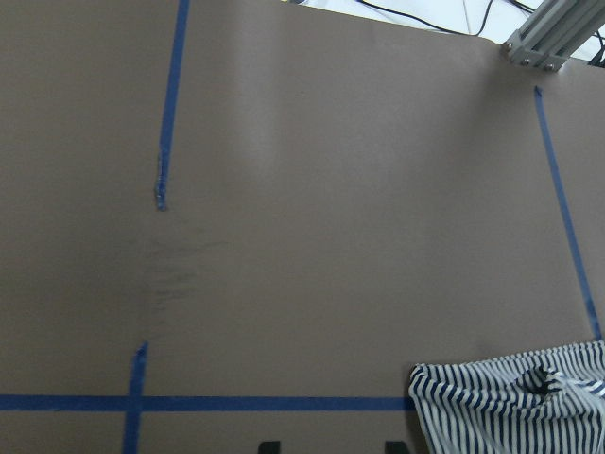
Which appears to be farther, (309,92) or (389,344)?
(309,92)

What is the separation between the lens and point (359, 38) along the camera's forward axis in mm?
475

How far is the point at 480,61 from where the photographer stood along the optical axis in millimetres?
503

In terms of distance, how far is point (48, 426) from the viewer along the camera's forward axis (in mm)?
286

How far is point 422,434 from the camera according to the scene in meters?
0.336

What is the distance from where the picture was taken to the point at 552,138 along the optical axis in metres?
0.485

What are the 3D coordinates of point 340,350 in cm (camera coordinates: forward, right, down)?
(34.7, 3.0, 9.5)

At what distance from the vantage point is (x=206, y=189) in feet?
1.218

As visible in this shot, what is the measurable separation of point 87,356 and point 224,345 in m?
0.094

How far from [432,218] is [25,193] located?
1.123ft

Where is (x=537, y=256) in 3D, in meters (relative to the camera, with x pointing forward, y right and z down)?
(0.419, 0.223, 0.026)

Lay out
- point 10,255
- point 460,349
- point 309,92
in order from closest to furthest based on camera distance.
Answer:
1. point 10,255
2. point 460,349
3. point 309,92

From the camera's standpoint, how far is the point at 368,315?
0.362 m

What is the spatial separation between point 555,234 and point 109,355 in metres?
0.415

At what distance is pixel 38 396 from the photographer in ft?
0.954

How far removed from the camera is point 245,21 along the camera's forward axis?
448mm

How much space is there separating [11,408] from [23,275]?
3.52 inches

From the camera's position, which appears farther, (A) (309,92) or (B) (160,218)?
(A) (309,92)

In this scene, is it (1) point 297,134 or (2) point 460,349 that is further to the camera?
(1) point 297,134

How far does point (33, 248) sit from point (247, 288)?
16.0 centimetres

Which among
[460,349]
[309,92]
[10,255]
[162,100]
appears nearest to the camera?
[10,255]

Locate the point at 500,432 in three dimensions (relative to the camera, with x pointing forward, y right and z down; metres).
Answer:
(0.345, 0.156, 0.160)

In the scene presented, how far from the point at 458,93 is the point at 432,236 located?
0.179 metres
